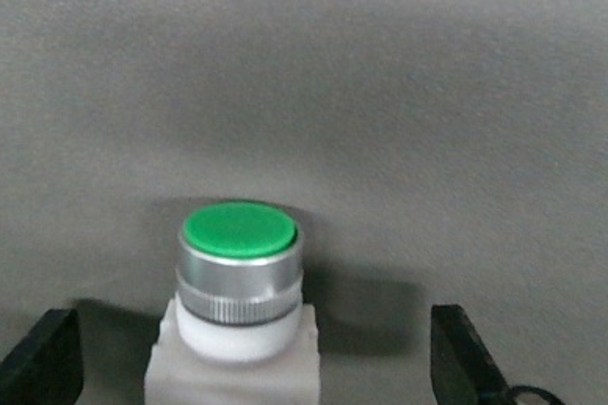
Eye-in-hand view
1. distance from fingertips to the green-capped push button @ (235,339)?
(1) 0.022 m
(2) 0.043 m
2
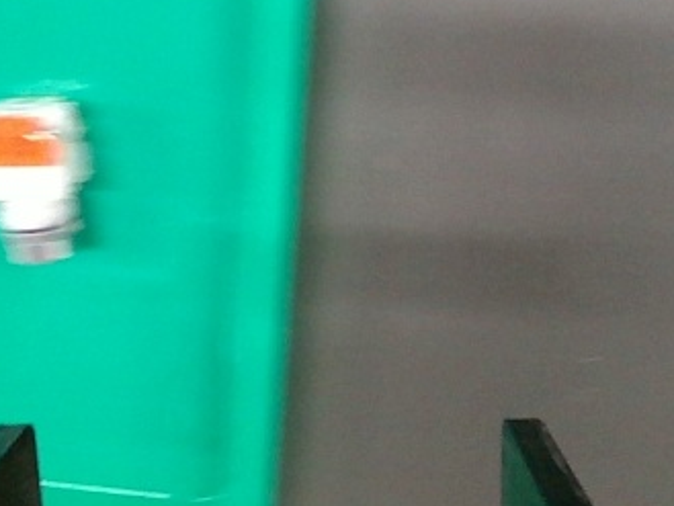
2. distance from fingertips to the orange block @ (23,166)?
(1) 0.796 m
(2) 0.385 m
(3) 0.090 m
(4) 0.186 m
4
